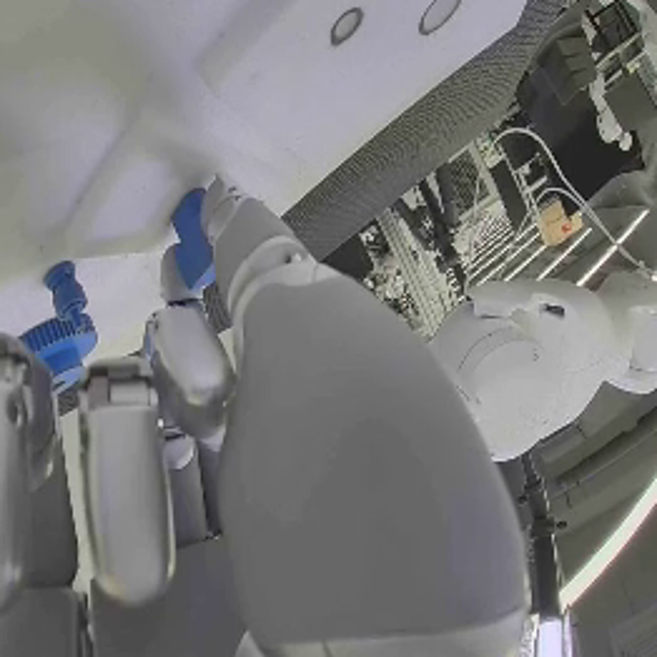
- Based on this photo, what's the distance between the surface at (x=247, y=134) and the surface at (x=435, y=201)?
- It comes to 0.706 m.
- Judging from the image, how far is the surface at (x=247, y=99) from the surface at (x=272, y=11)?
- About 0.031 m.
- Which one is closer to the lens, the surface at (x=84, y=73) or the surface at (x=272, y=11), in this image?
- The surface at (x=84, y=73) is closer.
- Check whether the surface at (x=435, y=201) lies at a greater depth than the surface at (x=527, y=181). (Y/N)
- N
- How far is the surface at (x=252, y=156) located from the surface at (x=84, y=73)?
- 0.087 m
